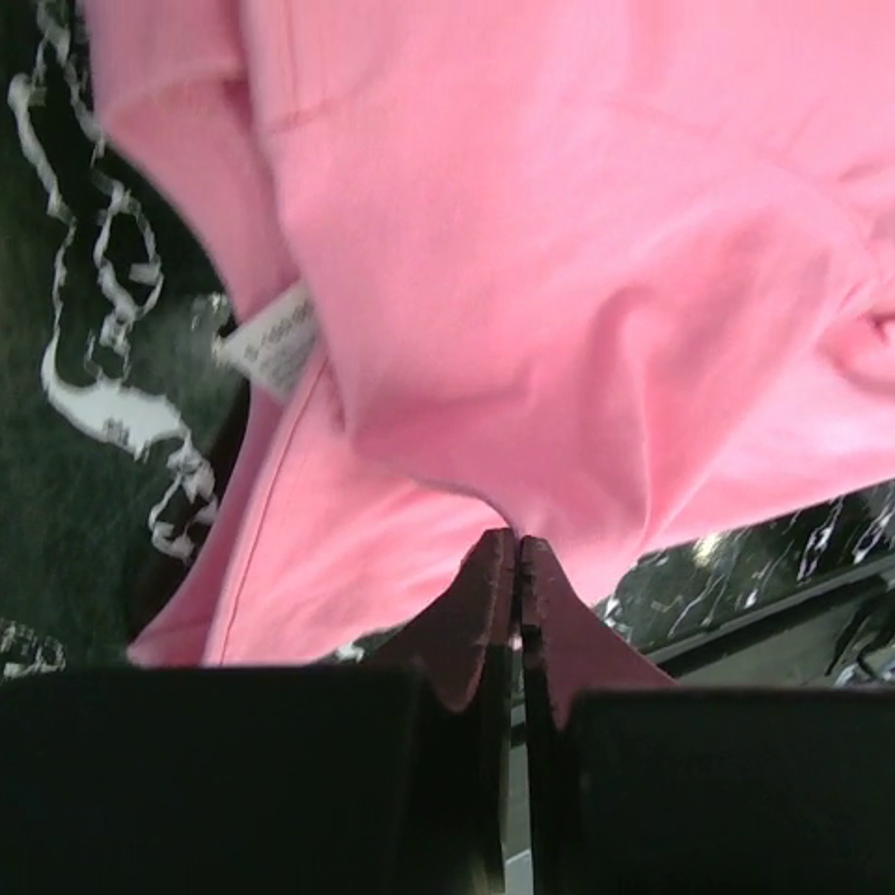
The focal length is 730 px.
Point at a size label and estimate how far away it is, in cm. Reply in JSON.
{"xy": [271, 345], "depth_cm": 16.8}
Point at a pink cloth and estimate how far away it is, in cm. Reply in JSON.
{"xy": [668, 271], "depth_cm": 21.7}
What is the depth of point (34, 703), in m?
0.033
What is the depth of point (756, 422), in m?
0.289
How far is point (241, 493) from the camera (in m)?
0.186
